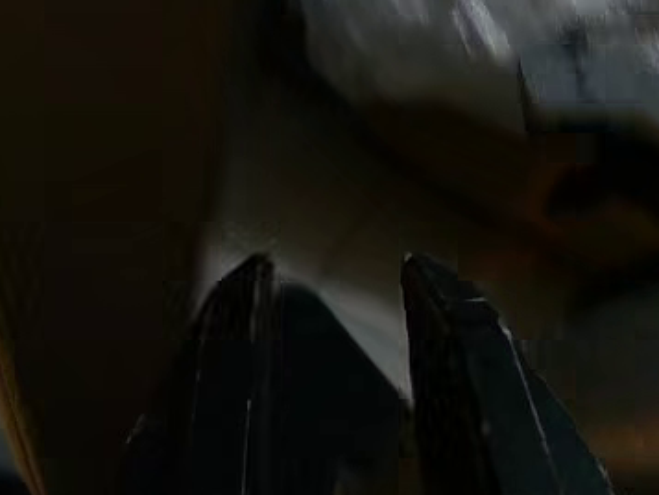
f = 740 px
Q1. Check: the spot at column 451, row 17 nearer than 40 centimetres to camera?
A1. no

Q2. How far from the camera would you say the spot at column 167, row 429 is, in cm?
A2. 7.6

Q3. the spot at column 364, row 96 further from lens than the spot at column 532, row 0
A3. yes

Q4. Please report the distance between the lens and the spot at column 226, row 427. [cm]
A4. 7.6

